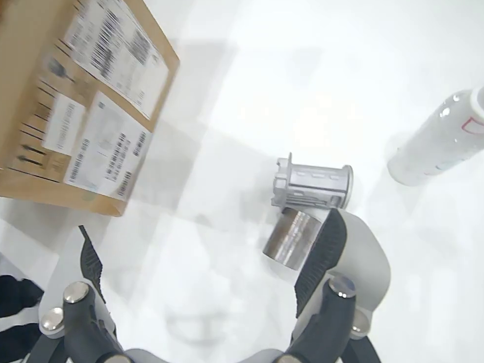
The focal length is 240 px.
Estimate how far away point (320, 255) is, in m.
0.090
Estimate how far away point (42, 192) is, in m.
0.215
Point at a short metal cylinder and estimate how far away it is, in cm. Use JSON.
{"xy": [288, 238], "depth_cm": 22.3}
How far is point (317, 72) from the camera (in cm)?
26.5
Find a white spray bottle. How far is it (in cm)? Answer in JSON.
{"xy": [447, 142], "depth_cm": 14.1}
